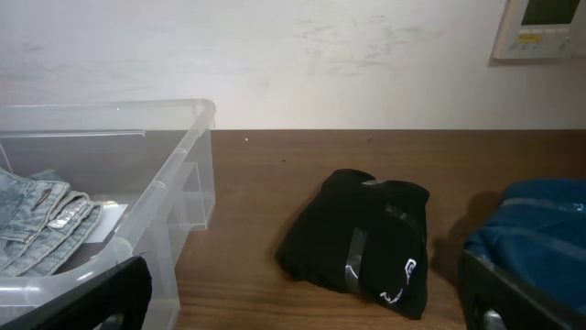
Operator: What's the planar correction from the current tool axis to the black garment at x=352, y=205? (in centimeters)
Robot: It's 6.5 centimeters to the right and 10.0 centimeters down in the gripper's frame.
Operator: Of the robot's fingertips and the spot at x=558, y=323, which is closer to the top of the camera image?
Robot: The robot's fingertips are closer to the top edge than the spot at x=558, y=323.
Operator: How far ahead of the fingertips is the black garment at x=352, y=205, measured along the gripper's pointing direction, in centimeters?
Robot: Roughly 19.7 centimeters ahead of the tips.
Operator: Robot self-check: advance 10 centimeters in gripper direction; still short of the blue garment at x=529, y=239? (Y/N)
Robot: Y
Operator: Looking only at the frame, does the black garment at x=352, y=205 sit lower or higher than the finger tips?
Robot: In the frame, the black garment at x=352, y=205 appears higher than the finger tips.
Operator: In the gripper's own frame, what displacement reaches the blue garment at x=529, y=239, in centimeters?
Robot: Using the gripper's own axes, the move from the fingertips to the blue garment at x=529, y=239 is 21.5 centimeters to the right, 10.1 centimeters down and 14.3 centimeters forward.
